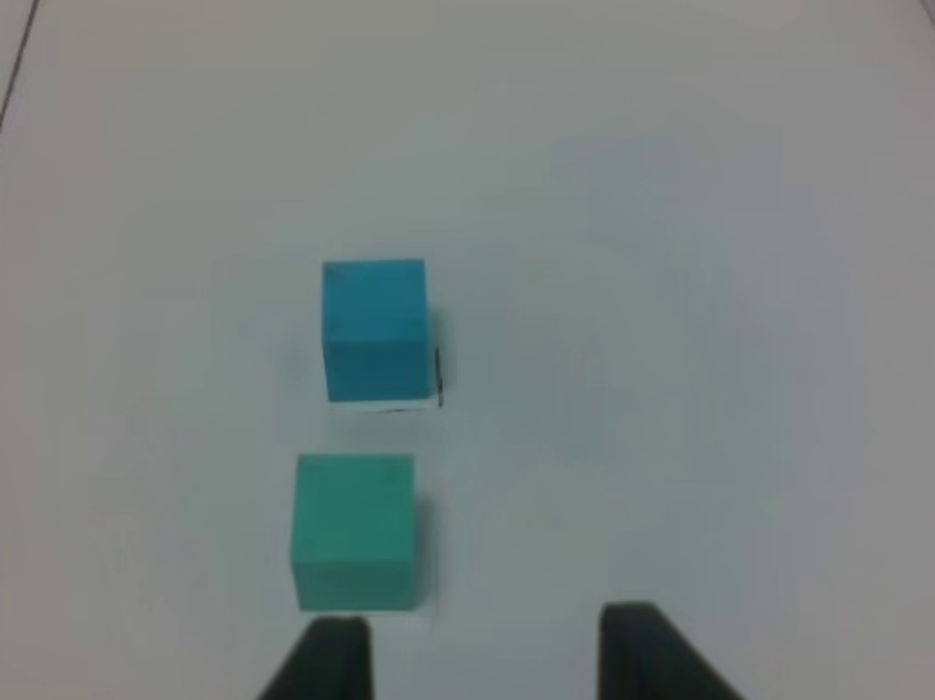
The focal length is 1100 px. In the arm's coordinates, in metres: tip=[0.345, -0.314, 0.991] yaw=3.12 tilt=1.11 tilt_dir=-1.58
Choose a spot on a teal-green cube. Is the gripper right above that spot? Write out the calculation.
Teal-green cube: pixel (352, 538)
Where the gripper would land: below the image
Offset right in the image ≈ -0.027 m
Offset up in the image ≈ 0.142 m
Image right, in the arm's axes = (cos(yaw), sin(yaw)) = (cos(3.12), sin(3.12)) = (-1.000, 0.022)
Image up, in the arm's axes = (-sin(yaw), cos(yaw)) = (-0.022, -1.000)
Move = offset right * image right + offset up * image up = -0.027 * (-1.000, 0.022) + 0.142 * (-0.022, -1.000) = (0.024, -0.143) m
New position = tip + move = (0.345, -0.314) + (0.024, -0.143) = (0.369, -0.457) m
Length of the move = sqrt(0.024^2 + (-0.143)^2) = 0.145 m
Lined up (within 0.02 m)? 0.145 >= 0.02, so no
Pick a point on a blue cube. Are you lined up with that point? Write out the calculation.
Blue cube: pixel (376, 331)
Where the gripper would land: below the image
Offset right in the image ≈ -0.020 m
Offset up in the image ≈ 0.229 m
Image right, in the arm's axes = (cos(yaw), sin(yaw)) = (cos(3.12), sin(3.12)) = (-1.000, 0.022)
Image up, in the arm's axes = (-sin(yaw), cos(yaw)) = (-0.022, -1.000)
Move = offset right * image right + offset up * image up = -0.020 * (-1.000, 0.022) + 0.229 * (-0.022, -1.000) = (0.015, -0.229) m
New position = tip + move = (0.345, -0.314) + (0.015, -0.229) = (0.360, -0.543) m
Length of the move = sqrt(0.015^2 + (-0.229)^2) = 0.229 m
Lined up (within 0.02 m)? 0.229 >= 0.02, so no
